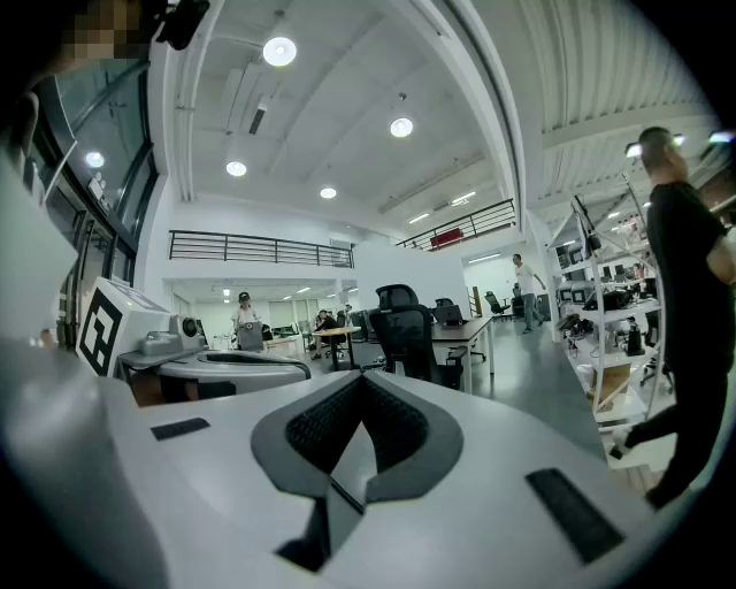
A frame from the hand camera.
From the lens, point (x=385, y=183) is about 679.4 centimeters away.
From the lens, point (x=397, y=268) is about 562.6 centimeters away.
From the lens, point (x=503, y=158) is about 376.7 centimeters away.
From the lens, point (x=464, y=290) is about 420.3 centimeters away.
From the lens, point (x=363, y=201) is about 789.9 centimeters away.
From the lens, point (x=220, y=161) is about 353.2 centimeters away.
